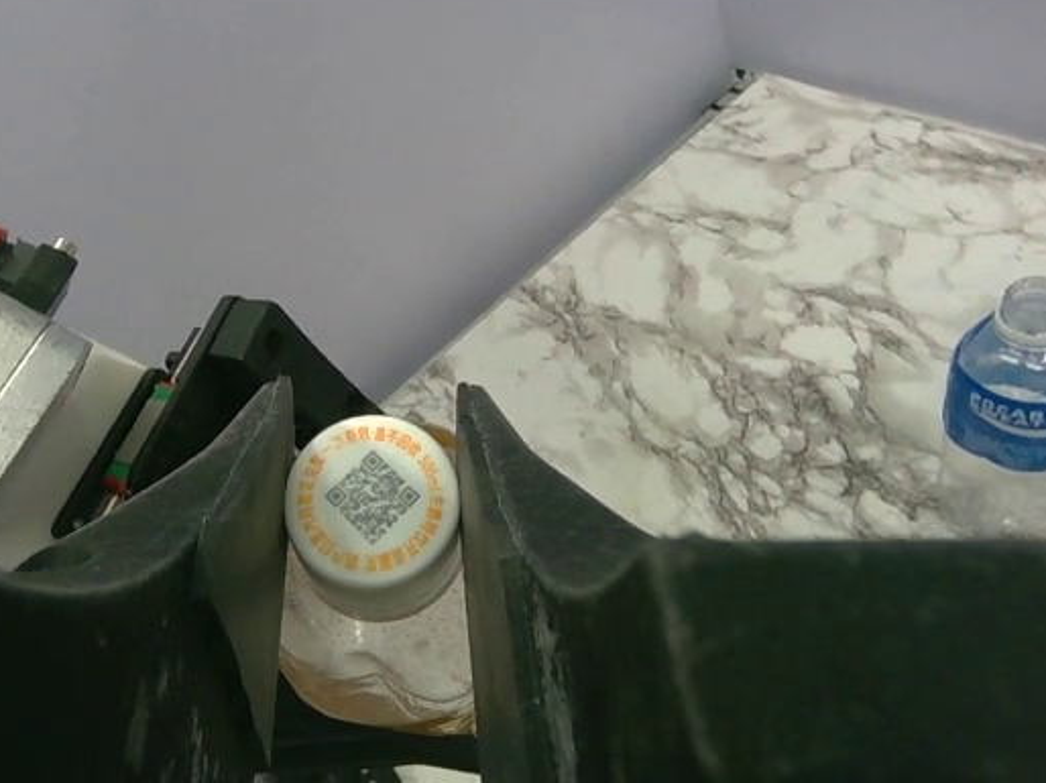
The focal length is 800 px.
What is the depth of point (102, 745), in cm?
6.3
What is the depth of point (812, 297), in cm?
65.6
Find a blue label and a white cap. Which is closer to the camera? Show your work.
Blue label: pixel (1000, 428), depth ≈ 40.2 cm
White cap: pixel (371, 487), depth ≈ 12.5 cm
Compare the depths: 12.5 < 40.2
Closer: white cap
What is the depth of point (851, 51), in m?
0.751
